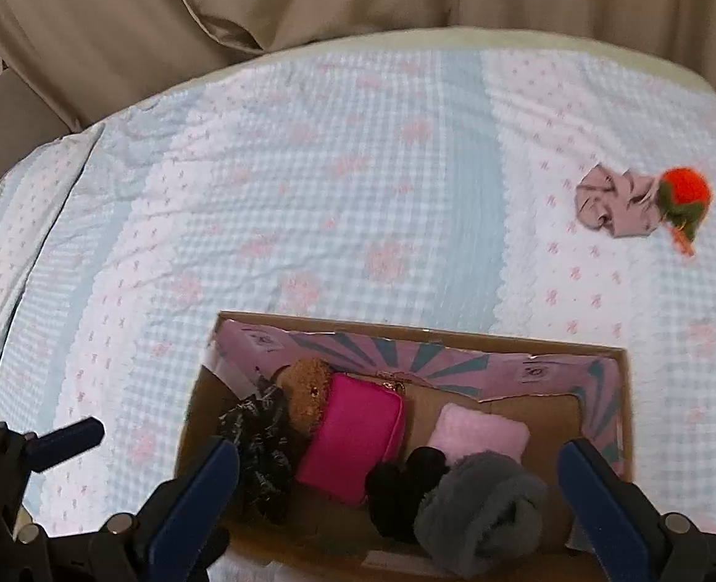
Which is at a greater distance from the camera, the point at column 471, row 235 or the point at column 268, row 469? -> The point at column 471, row 235
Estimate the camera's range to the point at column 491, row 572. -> 188 millimetres
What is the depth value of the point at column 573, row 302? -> 323 millimetres
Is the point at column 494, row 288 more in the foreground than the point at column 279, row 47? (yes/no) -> Yes
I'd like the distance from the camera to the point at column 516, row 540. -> 174 millimetres
